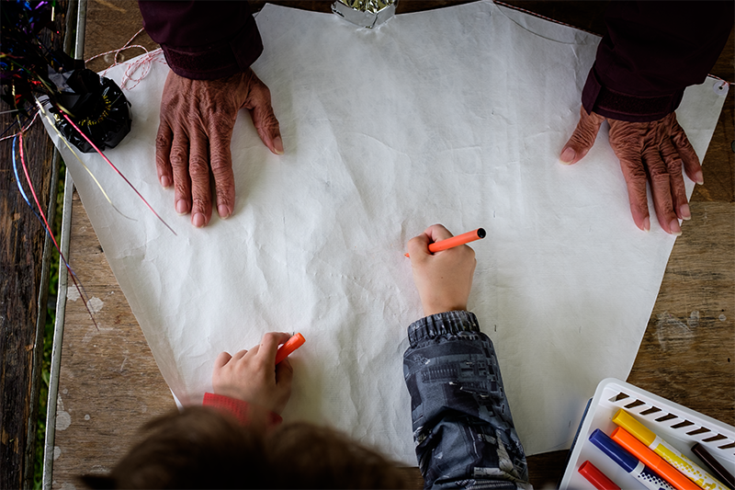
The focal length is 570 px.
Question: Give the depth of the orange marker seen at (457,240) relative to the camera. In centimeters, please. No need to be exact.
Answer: 66 cm

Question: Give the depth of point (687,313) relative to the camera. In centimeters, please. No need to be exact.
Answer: 73 cm

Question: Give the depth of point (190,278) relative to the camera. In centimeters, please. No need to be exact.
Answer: 70 cm

